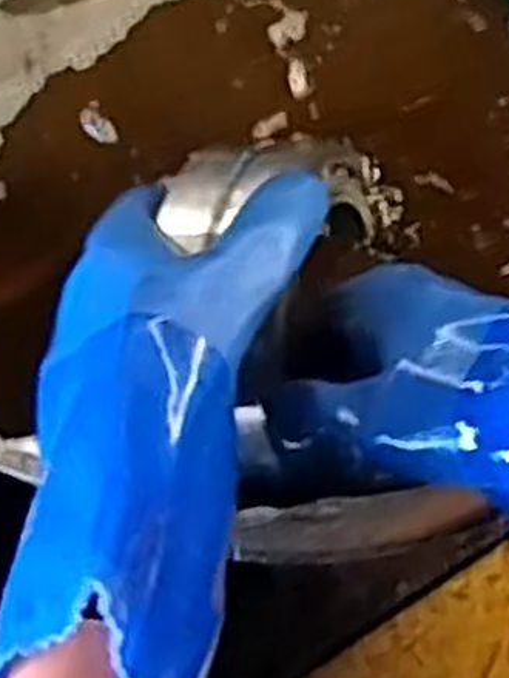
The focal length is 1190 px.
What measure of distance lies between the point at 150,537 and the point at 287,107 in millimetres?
271

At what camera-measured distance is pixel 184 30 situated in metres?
0.58

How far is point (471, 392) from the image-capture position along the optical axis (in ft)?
1.29

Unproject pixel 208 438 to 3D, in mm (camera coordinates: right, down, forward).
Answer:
(-15, 32, 403)

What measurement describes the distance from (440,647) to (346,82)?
405 millimetres

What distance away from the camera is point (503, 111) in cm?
56.1

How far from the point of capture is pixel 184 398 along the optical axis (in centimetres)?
39.5

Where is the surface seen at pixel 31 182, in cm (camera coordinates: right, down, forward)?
(-10.6, -7.5, 56.3)

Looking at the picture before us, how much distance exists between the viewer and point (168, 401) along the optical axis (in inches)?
15.25

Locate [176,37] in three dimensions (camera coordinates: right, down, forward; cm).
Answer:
(-3.9, -14.9, 57.6)

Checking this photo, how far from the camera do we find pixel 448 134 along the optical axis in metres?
0.56

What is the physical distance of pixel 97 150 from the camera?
56.7cm

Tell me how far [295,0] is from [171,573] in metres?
0.32

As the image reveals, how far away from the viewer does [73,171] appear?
0.56 m

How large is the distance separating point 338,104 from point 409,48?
0.148 feet

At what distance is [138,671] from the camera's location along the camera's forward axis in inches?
14.03
